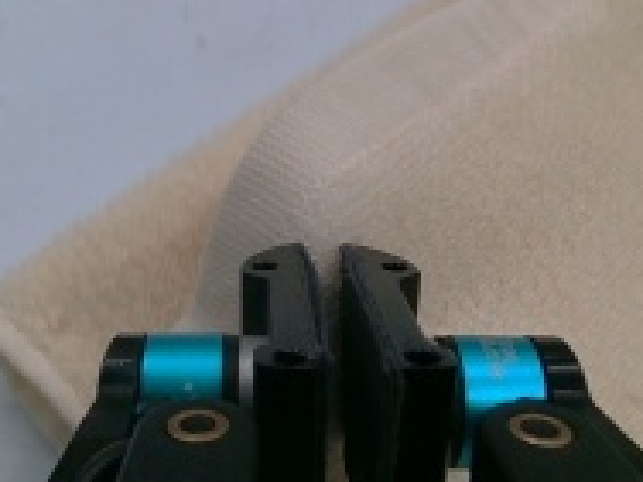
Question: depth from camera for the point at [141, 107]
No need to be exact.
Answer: approx. 19 centimetres

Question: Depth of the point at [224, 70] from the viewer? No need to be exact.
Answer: approx. 20 centimetres

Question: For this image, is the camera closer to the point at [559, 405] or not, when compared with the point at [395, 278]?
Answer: yes

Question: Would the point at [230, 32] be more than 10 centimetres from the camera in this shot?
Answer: yes

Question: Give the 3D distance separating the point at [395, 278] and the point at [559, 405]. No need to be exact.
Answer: approx. 3 centimetres

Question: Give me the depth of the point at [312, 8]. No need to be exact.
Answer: approx. 22 centimetres

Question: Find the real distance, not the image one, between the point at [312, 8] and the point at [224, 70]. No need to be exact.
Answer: approx. 4 centimetres

